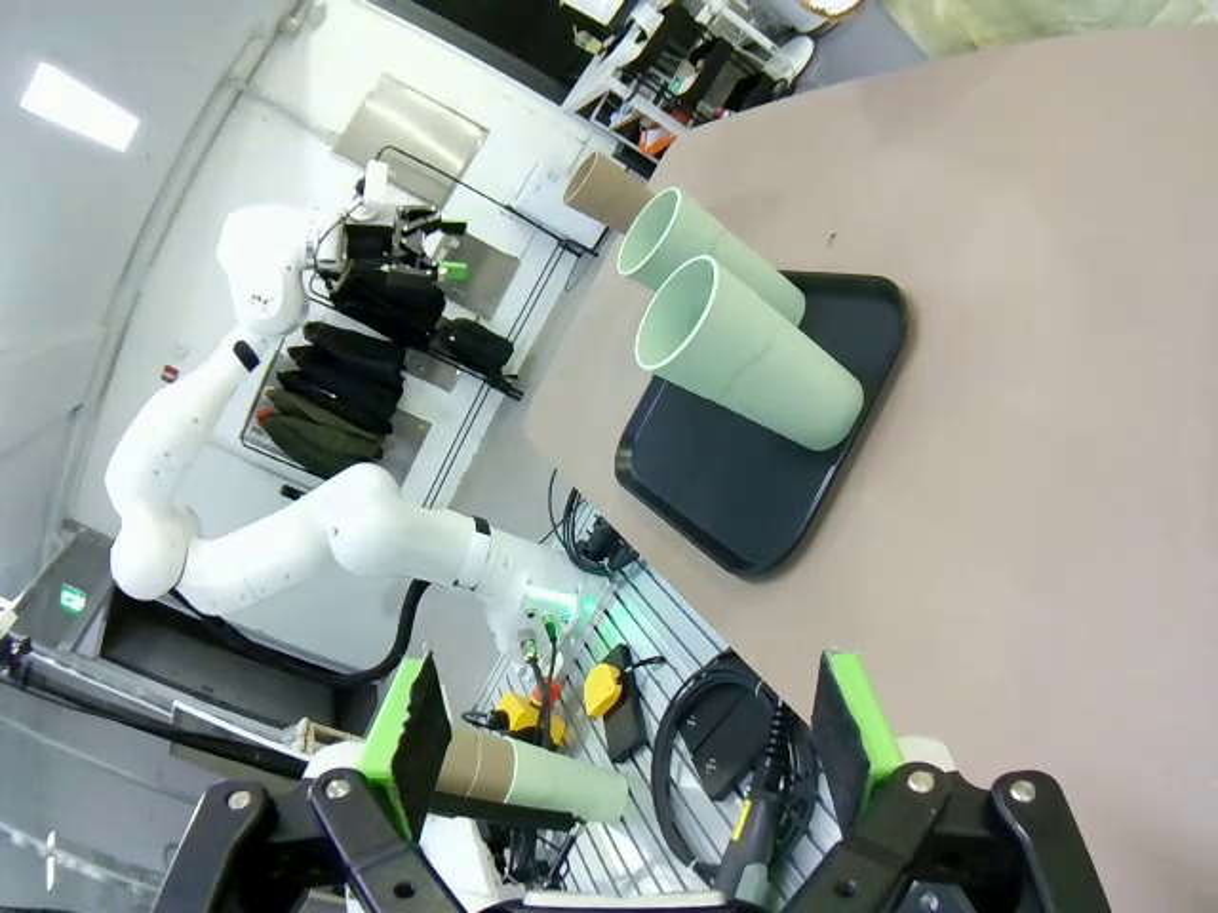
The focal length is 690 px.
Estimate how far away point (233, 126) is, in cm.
335.9
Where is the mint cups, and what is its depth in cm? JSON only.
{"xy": [752, 371], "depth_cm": 44.2}
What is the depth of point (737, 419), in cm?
62.6
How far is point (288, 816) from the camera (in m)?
0.103
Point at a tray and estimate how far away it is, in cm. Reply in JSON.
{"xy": [762, 497], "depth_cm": 55.5}
